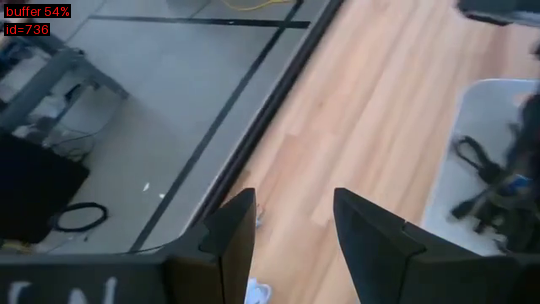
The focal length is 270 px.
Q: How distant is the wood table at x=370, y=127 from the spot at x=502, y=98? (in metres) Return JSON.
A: {"answer_m": 0.14}
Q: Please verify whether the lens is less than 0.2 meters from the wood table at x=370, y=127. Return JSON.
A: {"answer": false}
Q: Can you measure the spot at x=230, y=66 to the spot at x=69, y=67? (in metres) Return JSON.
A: {"answer_m": 1.29}
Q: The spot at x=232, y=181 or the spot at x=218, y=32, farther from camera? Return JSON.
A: {"answer": "spot at x=218, y=32"}
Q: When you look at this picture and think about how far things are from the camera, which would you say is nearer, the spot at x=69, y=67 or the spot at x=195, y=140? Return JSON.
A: {"answer": "spot at x=195, y=140"}
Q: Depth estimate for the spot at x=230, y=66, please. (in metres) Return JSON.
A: {"answer_m": 2.01}
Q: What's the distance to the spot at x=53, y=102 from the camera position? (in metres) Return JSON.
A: {"answer_m": 2.41}
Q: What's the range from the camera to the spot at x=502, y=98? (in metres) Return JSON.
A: {"answer_m": 0.26}
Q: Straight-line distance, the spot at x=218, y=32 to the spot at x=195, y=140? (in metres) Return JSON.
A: {"answer_m": 1.07}
